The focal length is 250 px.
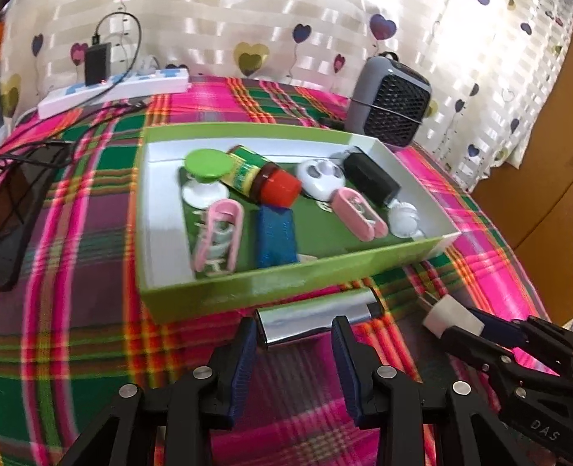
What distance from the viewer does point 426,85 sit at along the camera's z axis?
269 millimetres

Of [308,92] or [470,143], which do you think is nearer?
[308,92]

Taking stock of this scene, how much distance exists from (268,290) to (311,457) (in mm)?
88

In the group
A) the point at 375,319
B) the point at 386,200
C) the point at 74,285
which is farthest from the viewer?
the point at 386,200

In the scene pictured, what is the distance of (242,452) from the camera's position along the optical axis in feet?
0.263

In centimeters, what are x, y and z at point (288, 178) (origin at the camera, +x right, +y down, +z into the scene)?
(0.1, -3.7, 17.0)

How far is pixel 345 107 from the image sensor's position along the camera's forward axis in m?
0.465

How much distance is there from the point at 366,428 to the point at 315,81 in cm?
58.5

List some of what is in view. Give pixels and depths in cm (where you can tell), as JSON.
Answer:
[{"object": "charger", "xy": [452, 322], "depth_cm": 12.9}, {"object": "white ribbed disc", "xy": [405, 221], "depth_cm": 19.6}, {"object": "blue rectangular block", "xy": [275, 237], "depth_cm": 14.8}, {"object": "black flat phone-like slab", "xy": [8, 221]}, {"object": "black end cap", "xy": [375, 309], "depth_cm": 13.9}]

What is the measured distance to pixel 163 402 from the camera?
6.0 cm

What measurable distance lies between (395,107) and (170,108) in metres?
0.287

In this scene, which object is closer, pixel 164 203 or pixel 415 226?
pixel 164 203

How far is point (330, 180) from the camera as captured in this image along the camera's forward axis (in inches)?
8.10

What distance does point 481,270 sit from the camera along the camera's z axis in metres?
0.224

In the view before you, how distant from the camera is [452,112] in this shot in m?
0.566

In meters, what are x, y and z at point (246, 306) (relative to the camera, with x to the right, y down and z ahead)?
(-0.021, 0.038, 0.128)

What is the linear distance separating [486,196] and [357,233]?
38.86 inches

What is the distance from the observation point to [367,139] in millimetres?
264
